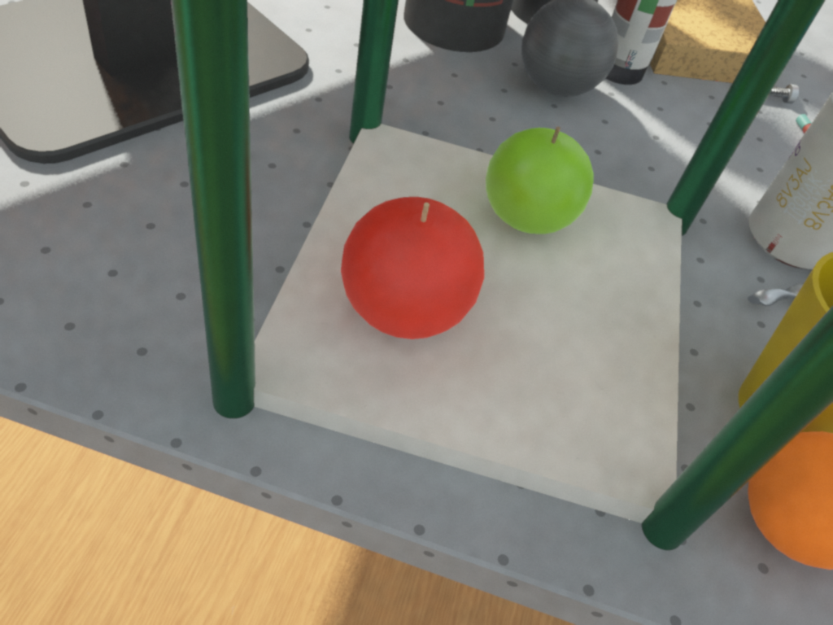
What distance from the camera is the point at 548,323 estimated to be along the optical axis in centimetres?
42.2

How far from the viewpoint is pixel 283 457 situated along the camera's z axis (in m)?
0.363

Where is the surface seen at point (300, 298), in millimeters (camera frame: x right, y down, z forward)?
(-63, -8, 407)

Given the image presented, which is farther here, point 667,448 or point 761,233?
point 761,233

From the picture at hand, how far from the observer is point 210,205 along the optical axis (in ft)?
0.863

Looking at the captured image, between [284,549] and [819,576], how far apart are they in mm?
827

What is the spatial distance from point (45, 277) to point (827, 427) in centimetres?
42.1

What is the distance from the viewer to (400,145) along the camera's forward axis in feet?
1.648

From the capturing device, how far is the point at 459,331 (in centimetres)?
40.9

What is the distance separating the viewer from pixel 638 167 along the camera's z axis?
553 mm

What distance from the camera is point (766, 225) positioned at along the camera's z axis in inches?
19.72

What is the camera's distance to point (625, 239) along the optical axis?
0.477 metres

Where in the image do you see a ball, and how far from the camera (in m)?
(569, 46), 0.541 m

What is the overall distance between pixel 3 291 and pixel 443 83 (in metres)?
0.345

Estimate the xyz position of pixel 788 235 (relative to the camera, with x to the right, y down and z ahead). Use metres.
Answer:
(0.242, -0.050, 0.489)

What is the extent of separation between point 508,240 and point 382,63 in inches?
5.37

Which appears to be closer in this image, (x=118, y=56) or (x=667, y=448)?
(x=667, y=448)

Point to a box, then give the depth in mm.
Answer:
[708, 39], 631 mm

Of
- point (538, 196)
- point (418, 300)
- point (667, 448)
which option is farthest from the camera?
point (538, 196)
